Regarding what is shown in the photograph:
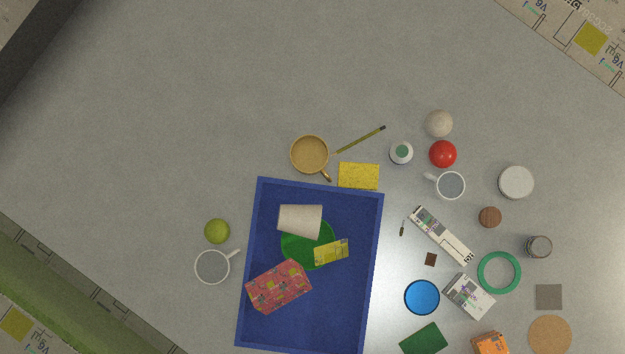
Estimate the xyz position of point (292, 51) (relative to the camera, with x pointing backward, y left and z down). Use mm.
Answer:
(-4422, 47, -298)

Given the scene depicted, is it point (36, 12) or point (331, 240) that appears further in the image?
point (331, 240)

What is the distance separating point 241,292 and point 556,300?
29.43 inches

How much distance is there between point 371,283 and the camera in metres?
4.323

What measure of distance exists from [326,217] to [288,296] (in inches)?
8.57

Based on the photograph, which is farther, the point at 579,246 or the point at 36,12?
the point at 579,246

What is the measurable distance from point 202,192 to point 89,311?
656 millimetres

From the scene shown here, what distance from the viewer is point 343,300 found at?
4393 millimetres

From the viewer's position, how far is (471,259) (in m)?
4.306

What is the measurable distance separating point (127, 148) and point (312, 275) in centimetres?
53.3

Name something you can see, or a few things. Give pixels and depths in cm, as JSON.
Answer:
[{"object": "cylinder", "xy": [489, 217], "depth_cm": 434.6}, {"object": "cup", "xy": [300, 220], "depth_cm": 429.6}]

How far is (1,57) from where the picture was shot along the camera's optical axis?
411.2 centimetres

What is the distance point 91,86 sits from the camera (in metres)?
4.418

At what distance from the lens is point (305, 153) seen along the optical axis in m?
4.407

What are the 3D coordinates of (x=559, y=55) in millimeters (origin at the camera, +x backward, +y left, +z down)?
(-4421, -589, -289)

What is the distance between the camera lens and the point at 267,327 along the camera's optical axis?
439.0 cm

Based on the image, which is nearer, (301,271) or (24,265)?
(301,271)

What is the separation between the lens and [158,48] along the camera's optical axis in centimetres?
442.2
